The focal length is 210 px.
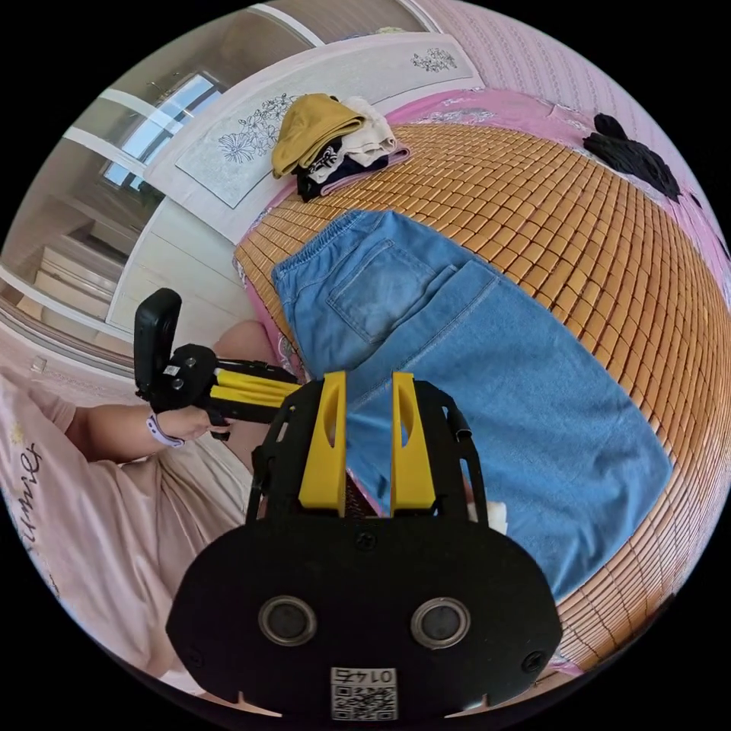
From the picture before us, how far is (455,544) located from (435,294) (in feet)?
0.803

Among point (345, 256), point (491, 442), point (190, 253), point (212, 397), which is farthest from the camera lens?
point (190, 253)

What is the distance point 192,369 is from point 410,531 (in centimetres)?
19.9

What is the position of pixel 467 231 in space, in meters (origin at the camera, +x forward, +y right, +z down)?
(0.255, 0.151, -0.209)

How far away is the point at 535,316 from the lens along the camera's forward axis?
18.0 centimetres

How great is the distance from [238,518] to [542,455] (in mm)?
402

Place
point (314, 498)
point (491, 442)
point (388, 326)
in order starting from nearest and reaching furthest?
1. point (314, 498)
2. point (491, 442)
3. point (388, 326)

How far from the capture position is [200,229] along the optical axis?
64.7 cm

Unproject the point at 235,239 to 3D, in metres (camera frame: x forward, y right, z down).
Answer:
(0.678, -0.534, -0.542)

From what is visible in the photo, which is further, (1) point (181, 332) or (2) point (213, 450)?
(1) point (181, 332)

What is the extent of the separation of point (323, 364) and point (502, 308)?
8.94 inches

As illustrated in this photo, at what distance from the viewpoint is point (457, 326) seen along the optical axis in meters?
0.210

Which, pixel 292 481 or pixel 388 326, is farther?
pixel 388 326

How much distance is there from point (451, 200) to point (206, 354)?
0.426 metres

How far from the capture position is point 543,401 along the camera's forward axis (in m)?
0.160

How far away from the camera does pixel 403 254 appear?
10.64 inches

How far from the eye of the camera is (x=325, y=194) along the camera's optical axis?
46.8 cm

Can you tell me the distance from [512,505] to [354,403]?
0.654ft

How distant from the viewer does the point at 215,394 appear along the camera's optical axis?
0.146m

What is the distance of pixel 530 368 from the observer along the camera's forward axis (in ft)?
0.561

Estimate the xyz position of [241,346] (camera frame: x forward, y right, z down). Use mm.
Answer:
(386, -250, -52)

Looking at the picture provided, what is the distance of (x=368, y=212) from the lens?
312 mm

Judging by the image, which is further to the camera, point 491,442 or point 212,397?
point 491,442
